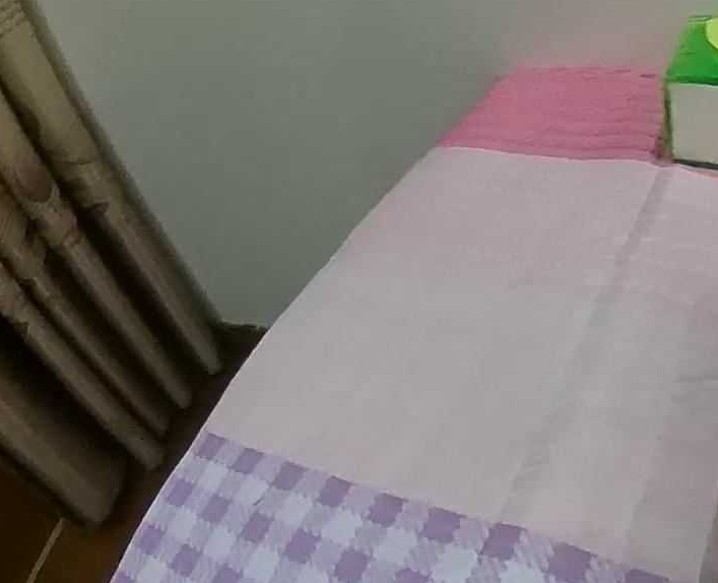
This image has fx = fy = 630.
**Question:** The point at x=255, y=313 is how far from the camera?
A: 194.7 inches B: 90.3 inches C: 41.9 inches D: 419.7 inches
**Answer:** C: 41.9 inches

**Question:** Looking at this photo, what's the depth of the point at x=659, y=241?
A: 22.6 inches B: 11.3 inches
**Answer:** B: 11.3 inches

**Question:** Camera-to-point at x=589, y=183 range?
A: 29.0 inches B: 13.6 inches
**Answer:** B: 13.6 inches

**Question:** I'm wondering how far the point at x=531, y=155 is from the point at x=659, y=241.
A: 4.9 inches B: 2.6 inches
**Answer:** A: 4.9 inches

